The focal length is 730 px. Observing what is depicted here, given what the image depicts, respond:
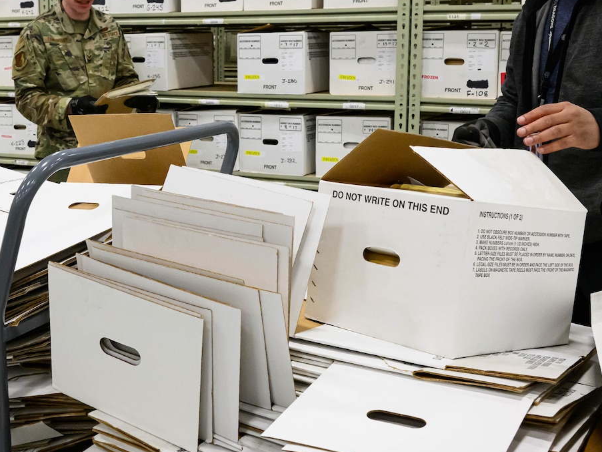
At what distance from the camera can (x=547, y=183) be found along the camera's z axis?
45.2 inches

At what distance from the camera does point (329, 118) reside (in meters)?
3.23

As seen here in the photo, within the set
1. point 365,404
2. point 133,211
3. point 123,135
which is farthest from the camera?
point 123,135

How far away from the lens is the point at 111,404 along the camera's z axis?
42.4 inches

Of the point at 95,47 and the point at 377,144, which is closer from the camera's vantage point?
the point at 377,144

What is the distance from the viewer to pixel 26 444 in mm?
1313

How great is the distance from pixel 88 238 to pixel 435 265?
0.67 metres

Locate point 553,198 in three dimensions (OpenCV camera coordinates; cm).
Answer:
(36, -4, 110)

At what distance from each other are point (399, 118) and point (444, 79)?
9.3 inches

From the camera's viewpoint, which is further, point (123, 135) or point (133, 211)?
point (123, 135)

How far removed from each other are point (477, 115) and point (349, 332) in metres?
2.16

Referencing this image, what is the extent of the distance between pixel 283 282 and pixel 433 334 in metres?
0.23

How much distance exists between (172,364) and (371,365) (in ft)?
0.90

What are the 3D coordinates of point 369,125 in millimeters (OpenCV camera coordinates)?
(288, -436, 3178)

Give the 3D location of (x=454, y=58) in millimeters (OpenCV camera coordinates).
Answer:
(611, -683, 3007)

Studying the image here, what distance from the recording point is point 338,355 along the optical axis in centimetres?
108

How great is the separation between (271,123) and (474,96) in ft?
2.85

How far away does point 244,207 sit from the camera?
1108mm

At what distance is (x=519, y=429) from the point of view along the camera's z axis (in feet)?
3.01

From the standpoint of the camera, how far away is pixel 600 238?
1.76 metres

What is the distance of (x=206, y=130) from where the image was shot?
1.58 m

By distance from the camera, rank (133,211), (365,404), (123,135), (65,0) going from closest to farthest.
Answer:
(365,404), (133,211), (123,135), (65,0)

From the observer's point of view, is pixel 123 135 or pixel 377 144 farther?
pixel 123 135
